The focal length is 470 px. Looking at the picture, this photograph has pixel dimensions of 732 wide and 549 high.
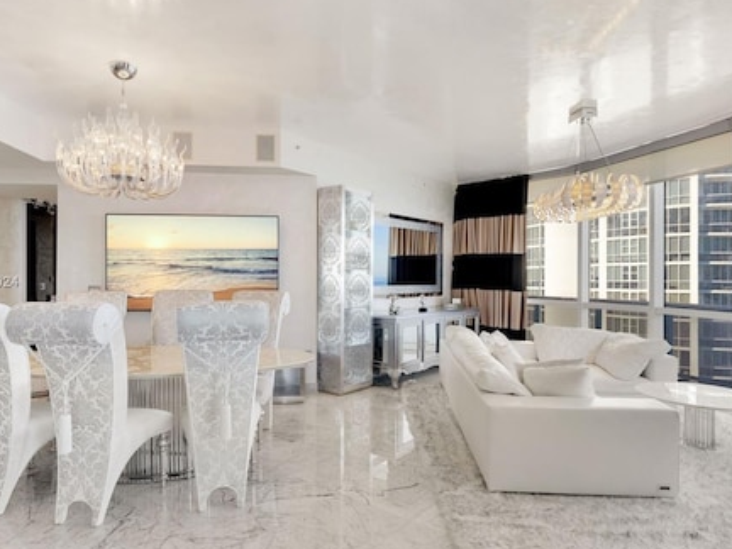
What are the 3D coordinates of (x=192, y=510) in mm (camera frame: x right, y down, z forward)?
(-914, 1241, 2390)

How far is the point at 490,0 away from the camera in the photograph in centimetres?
246

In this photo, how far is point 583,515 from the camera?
242 cm

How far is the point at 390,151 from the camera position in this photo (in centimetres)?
527

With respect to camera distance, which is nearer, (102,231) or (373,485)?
(373,485)

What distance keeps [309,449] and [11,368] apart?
188 cm

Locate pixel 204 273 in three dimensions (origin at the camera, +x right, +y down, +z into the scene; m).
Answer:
(-1.67, 0.00, 4.72)

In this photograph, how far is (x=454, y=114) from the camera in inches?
162

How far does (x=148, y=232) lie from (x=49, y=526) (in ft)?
9.87

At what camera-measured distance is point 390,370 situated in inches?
203

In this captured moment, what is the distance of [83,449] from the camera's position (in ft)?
7.33

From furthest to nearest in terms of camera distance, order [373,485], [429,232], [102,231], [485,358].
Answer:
[429,232], [102,231], [485,358], [373,485]

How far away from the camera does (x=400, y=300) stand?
19.8ft

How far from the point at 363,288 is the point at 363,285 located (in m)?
0.04

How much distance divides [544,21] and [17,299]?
20.5 feet

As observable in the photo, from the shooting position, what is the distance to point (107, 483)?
222 cm

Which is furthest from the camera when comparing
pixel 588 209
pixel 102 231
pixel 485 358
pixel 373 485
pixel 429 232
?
pixel 429 232

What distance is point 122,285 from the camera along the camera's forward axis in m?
4.57

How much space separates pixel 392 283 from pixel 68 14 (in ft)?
14.3

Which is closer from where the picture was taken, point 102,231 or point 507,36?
point 507,36

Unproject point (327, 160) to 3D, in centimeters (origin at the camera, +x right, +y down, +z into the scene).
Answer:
(-42, -123, 507)

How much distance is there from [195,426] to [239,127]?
2998mm

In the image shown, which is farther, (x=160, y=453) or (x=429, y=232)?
(x=429, y=232)
